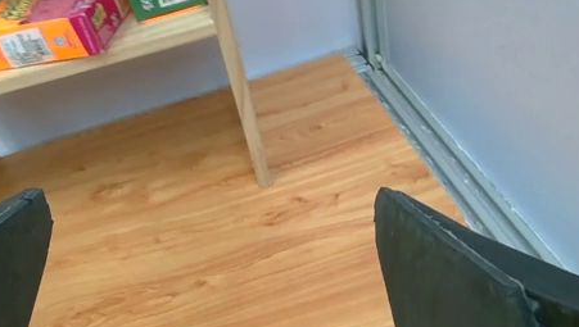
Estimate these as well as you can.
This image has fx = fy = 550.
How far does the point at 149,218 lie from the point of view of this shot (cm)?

62.0cm

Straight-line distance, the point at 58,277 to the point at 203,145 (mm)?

241mm

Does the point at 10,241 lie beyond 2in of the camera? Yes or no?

yes

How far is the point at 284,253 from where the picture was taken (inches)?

21.9in

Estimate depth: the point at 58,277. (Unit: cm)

57.3cm

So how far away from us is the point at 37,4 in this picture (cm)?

49.8cm

